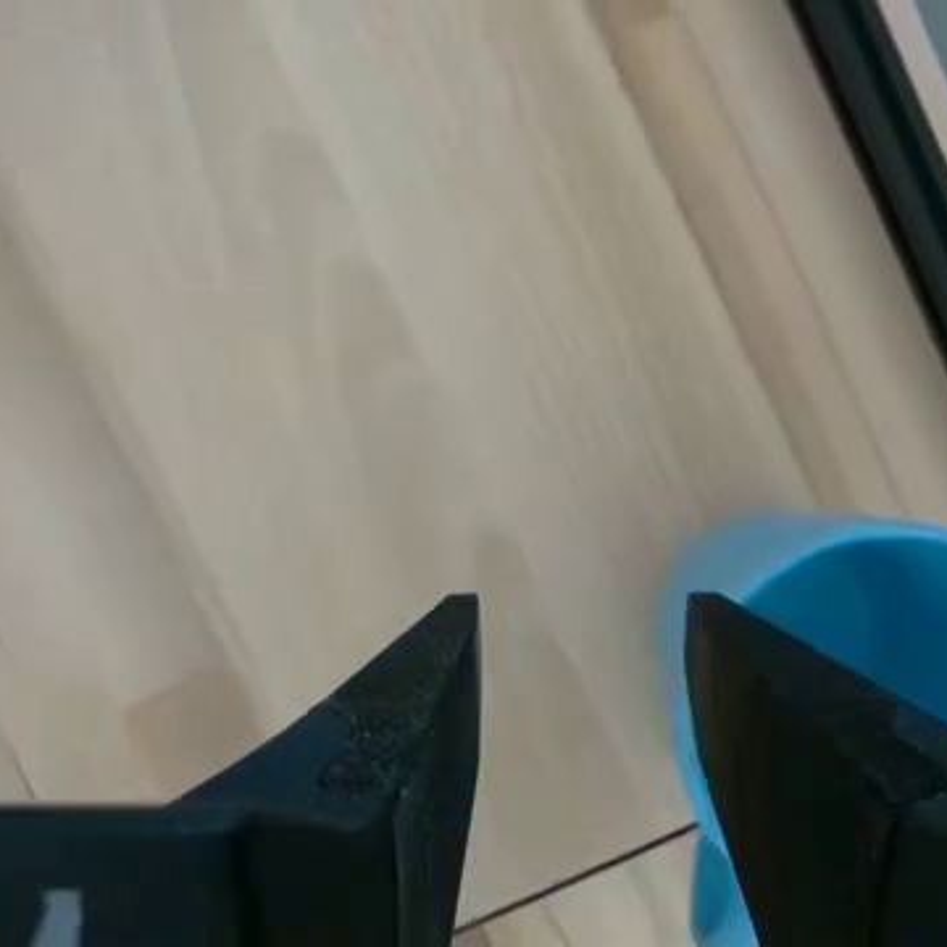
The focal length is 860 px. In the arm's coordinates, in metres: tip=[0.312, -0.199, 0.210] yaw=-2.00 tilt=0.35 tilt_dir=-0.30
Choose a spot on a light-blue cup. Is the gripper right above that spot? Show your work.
Light-blue cup: pixel (900, 595)
Going straight down, the gripper lands at: (568, 532)
Offset right in the image: about 0.093 m
Offset up in the image: about -0.014 m
Image right, in the arm's axes = (cos(yaw), sin(yaw)) = (cos(-2.00), sin(-2.00)) = (-0.416, -0.909)
Image up, in the arm's axes = (-sin(yaw), cos(yaw)) = (0.909, -0.416)
Move = offset right * image right + offset up * image up = 0.093 * (-0.416, -0.909) + (-0.014) * (0.909, -0.416) = (-0.051, -0.079) m
New position = tip + move = (0.312, -0.199) + (-0.051, -0.079) = (0.261, -0.278) m
Distance to move = sqrt((-0.051)^2 + (-0.079)^2) = 0.094 m
Lined up (within 0.02 m)? 0.094 >= 0.02, so no
